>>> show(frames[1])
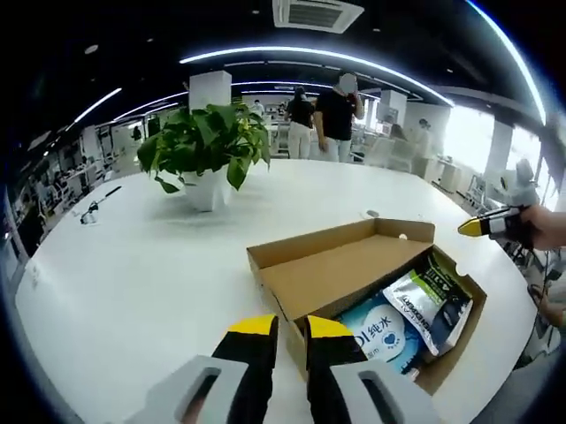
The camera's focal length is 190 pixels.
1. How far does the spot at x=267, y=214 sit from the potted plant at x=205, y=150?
228 mm.
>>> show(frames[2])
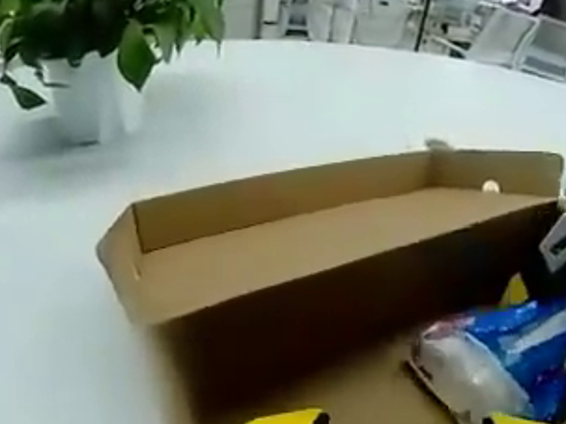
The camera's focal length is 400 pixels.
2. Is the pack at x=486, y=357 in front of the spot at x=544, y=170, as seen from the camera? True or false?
True.
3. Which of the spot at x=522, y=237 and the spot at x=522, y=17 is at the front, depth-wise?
The spot at x=522, y=237.
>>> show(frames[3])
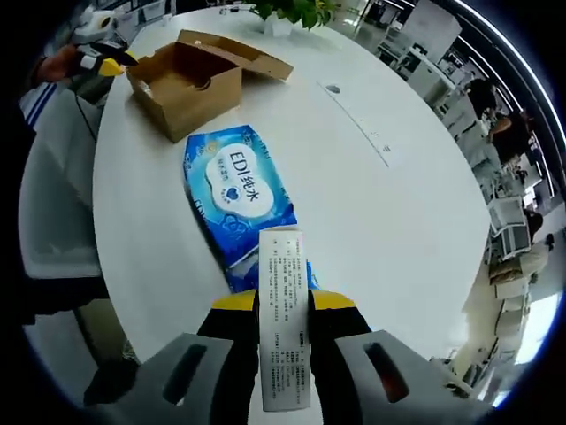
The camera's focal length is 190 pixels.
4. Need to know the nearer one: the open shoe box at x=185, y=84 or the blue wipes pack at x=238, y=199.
The blue wipes pack.
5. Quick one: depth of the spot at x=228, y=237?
201 mm.
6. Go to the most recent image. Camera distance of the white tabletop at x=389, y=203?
311 mm.
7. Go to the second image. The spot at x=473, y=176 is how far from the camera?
335 mm.
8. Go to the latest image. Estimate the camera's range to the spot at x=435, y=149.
431 mm.
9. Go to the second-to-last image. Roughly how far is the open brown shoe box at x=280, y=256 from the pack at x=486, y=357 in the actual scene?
128 mm.
